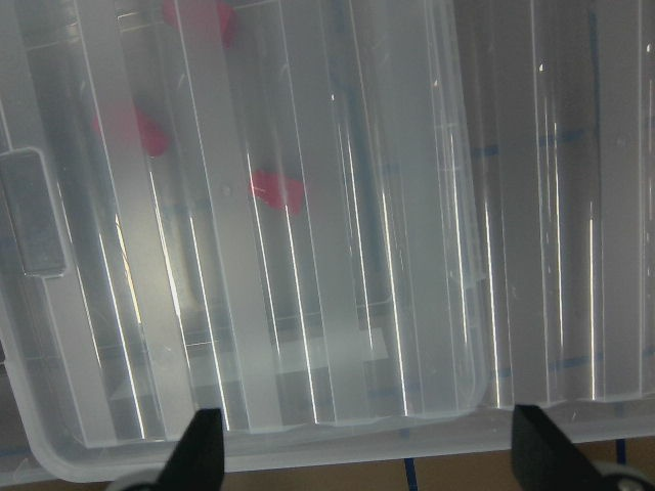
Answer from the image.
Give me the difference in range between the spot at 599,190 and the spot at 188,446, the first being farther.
My estimate is 35.4 centimeters.

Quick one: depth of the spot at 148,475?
Approximately 32.7 centimeters.

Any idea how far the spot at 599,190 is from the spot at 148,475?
They're about 47.3 centimeters apart.

